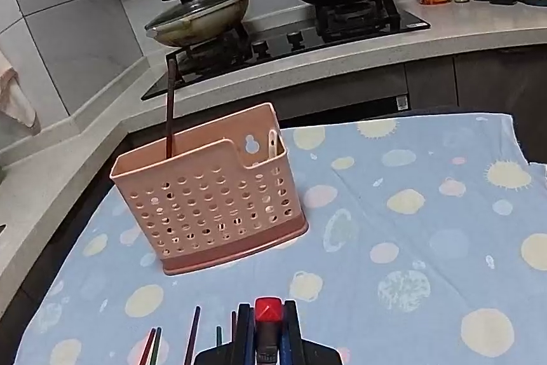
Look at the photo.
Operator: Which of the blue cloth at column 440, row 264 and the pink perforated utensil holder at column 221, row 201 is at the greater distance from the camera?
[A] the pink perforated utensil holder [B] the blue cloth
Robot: [A] the pink perforated utensil holder
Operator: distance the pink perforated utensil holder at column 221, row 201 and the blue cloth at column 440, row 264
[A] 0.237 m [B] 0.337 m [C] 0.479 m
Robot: [A] 0.237 m
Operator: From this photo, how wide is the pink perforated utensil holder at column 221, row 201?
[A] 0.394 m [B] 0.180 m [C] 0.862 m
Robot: [B] 0.180 m
